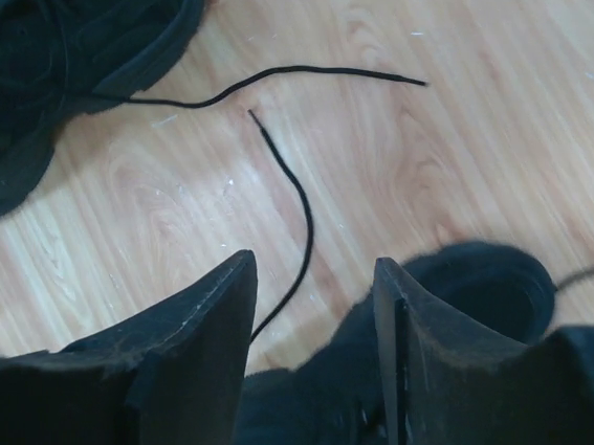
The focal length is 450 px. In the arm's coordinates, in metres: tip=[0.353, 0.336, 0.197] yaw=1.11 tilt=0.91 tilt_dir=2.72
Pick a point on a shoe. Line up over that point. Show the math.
Shoe: at (81, 34)
Where the gripper would land: (339, 240)
Offset right in the image: about -0.157 m
Offset up in the image: about 0.132 m
Image right, in the arm's axes = (cos(yaw), sin(yaw)) = (cos(1.11), sin(1.11)) = (0.445, 0.896)
Image up, in the arm's axes = (-sin(yaw), cos(yaw)) = (-0.896, 0.445)
Move = offset right * image right + offset up * image up = -0.157 * (0.445, 0.896) + 0.132 * (-0.896, 0.445) = (-0.188, -0.082) m
Goal = tip + move = (0.353, 0.336) + (-0.188, -0.082) = (0.165, 0.254) m
Distance to move = sqrt((-0.188)^2 + (-0.082)^2) = 0.205 m
Lined up before moving (within 0.02 m)? 0.205 >= 0.02, so no
